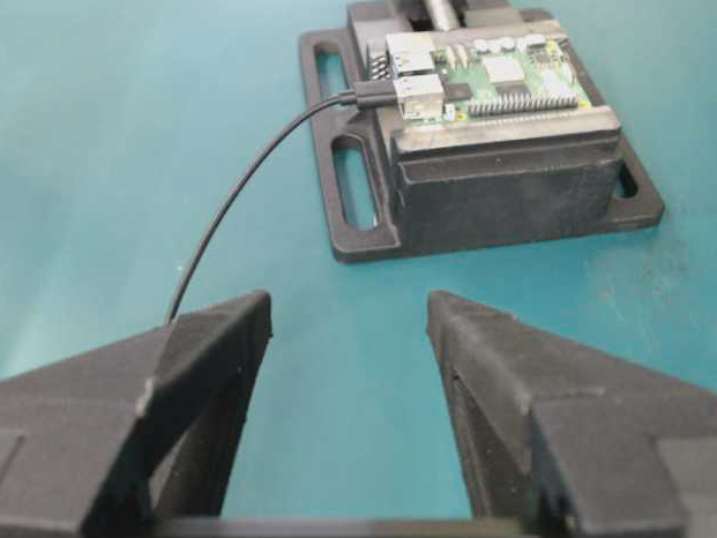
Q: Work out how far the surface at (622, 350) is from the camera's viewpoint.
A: Around 32.3 centimetres.
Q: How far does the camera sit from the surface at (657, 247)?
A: Around 36.4 centimetres.
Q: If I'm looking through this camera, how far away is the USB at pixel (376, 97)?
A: Around 33.0 centimetres.
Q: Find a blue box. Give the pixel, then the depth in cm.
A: Not in frame.
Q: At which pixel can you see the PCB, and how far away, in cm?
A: (495, 75), 36.2 centimetres
